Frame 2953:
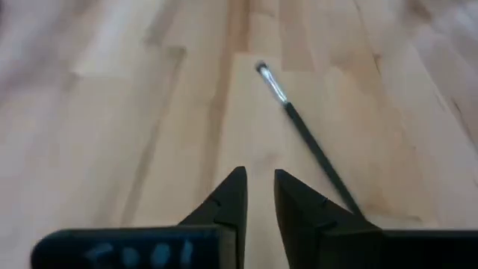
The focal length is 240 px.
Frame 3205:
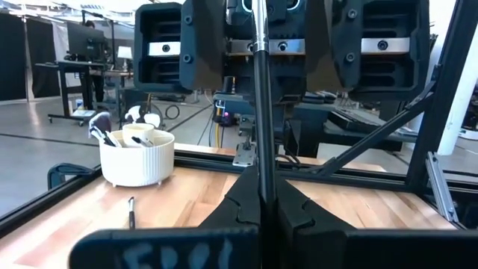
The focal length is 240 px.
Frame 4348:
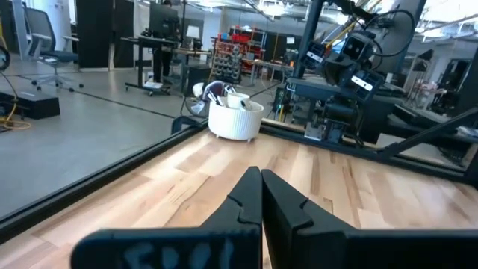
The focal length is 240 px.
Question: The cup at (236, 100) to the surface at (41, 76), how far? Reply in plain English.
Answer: I'd say 464.7 centimetres.

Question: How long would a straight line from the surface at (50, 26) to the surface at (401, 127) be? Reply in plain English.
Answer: ~447.6 centimetres

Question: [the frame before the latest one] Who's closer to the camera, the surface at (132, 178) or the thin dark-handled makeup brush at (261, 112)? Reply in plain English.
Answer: Looks like the thin dark-handled makeup brush at (261, 112).

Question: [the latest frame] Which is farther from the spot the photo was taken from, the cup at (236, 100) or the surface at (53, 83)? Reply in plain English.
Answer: The surface at (53, 83) is more distant.

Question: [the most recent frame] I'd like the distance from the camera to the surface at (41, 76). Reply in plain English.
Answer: It's roughly 386.2 centimetres from the lens.

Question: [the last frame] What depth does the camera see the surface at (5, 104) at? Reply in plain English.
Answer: 254.8 centimetres or so.

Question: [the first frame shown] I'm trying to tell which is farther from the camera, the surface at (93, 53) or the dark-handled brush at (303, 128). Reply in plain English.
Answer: The surface at (93, 53) lies farther out.

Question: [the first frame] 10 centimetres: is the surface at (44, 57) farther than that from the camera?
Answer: yes

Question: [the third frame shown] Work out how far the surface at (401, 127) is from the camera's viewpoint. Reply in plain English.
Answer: It's roughly 92.3 centimetres from the lens.

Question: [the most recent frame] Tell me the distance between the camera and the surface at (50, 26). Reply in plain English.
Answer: 344.7 centimetres, roughly.

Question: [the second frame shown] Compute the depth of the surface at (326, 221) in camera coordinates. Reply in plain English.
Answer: I'd say 6.2 centimetres.

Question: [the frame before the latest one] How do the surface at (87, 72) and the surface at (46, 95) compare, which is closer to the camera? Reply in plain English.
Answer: Closer: the surface at (87, 72)

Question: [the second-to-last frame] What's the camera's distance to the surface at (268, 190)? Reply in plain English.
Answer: Approximately 8.2 centimetres.

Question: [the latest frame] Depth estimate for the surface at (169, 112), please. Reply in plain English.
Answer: Its depth is about 353.4 centimetres.

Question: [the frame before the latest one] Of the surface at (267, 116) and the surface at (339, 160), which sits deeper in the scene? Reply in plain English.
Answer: The surface at (339, 160) is further.

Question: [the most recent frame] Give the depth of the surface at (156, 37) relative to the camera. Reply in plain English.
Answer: It's about 390.9 centimetres away.

